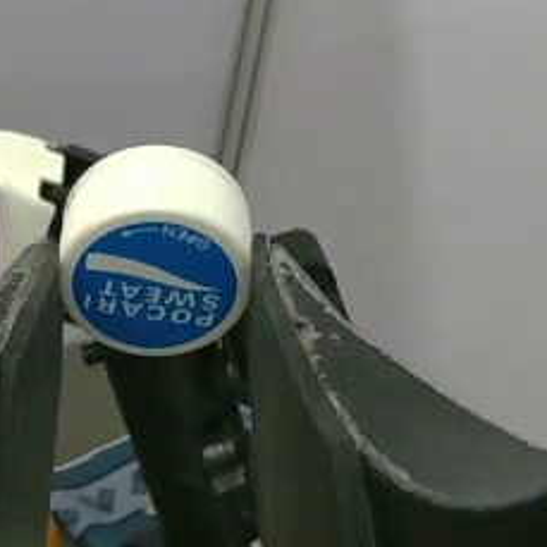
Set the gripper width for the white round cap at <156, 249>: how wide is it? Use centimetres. That'd be about 2.7 cm.
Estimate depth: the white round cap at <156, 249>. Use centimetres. 13.3 cm or so.
